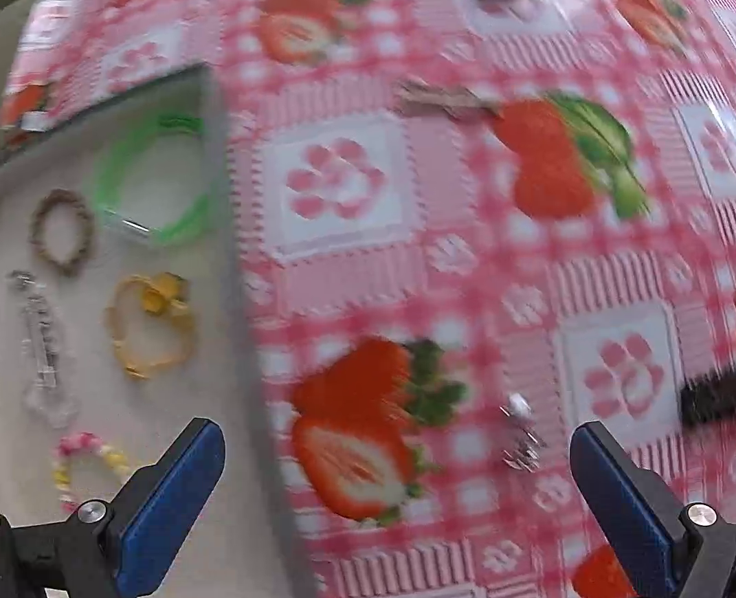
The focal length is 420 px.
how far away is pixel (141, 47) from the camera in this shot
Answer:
230 millimetres.
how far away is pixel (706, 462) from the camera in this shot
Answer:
170 millimetres.
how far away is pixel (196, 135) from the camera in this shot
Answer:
207 millimetres.
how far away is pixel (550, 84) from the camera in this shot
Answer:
207 millimetres.
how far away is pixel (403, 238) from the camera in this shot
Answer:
198 millimetres.
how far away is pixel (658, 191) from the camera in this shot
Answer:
194 millimetres.
